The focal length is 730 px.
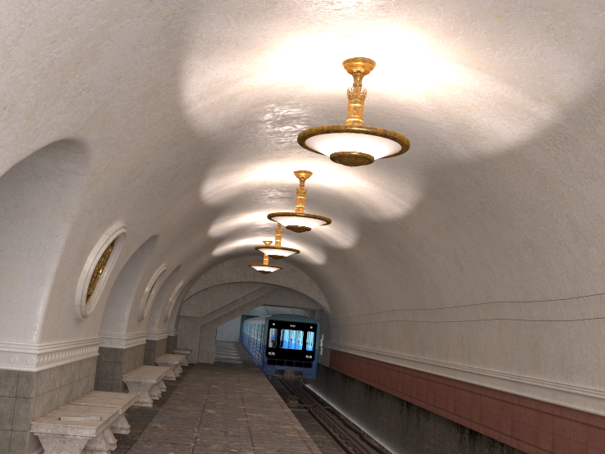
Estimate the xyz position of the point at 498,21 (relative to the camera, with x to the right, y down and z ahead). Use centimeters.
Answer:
(143, -150, 539)

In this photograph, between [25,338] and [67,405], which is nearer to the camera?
[25,338]

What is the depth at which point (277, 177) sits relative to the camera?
464 inches

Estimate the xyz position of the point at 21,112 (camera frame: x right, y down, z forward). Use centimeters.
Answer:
(-165, -67, 421)

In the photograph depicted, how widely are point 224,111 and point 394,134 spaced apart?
6.72 ft

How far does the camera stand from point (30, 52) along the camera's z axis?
3.80 meters

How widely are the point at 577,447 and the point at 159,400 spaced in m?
8.22

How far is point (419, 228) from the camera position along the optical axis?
37.9 feet

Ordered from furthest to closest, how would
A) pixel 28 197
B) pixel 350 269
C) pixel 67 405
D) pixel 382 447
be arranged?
pixel 350 269, pixel 382 447, pixel 67 405, pixel 28 197

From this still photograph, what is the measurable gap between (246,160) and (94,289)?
279 cm

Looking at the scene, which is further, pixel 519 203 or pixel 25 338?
pixel 519 203

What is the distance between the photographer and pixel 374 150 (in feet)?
20.8

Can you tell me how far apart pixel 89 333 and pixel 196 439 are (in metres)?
2.00

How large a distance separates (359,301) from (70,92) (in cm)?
1568

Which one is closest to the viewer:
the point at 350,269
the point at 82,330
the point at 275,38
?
the point at 275,38

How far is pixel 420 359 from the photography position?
14197 millimetres

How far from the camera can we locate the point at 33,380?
6.61 meters

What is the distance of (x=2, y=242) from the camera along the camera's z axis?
660 centimetres

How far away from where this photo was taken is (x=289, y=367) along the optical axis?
28066mm

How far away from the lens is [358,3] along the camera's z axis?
543 centimetres

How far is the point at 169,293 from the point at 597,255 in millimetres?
13380

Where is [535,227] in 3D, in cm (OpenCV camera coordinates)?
(255, 1, 810)

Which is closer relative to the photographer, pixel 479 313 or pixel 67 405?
pixel 67 405
